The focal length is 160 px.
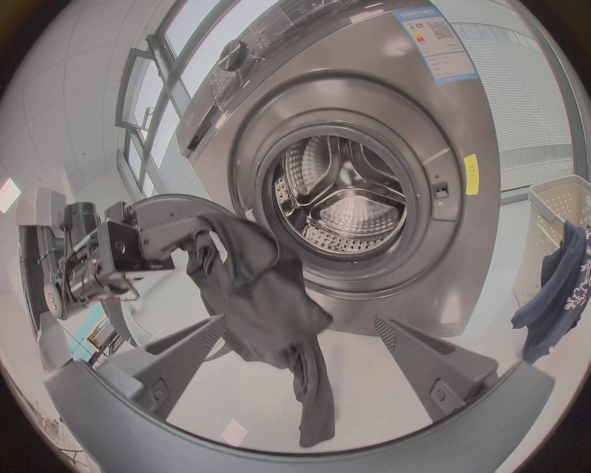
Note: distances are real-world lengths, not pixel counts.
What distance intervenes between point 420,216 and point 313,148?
1.393ft

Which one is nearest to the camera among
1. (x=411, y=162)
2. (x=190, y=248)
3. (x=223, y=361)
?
(x=190, y=248)

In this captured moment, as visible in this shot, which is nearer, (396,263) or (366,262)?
(396,263)

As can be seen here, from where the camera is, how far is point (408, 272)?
267 millimetres

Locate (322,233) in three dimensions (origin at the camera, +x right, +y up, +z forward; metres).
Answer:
(0.104, 0.010, 0.636)

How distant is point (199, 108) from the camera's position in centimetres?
24.7

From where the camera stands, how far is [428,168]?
0.547ft

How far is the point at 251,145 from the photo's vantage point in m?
0.273

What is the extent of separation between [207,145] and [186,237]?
0.917ft

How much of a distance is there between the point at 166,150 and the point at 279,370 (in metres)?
2.557

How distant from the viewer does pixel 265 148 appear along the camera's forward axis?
26.4 centimetres

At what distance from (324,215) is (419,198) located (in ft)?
1.488

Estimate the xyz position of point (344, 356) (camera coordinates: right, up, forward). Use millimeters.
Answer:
(162, -405, 446)

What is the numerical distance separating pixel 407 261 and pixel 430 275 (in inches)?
2.21

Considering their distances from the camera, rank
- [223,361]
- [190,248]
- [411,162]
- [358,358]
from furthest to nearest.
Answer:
[223,361] → [358,358] → [411,162] → [190,248]

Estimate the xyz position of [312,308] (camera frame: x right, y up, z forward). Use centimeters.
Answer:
(1.8, -8.2, 17.2)

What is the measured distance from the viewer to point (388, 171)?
0.425m

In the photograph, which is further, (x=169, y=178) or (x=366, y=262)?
(x=169, y=178)

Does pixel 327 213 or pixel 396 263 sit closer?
pixel 396 263

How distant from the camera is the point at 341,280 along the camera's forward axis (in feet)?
1.196

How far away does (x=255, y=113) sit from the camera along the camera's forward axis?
0.227m

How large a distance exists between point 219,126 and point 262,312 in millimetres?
339

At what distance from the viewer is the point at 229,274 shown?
5.75 inches
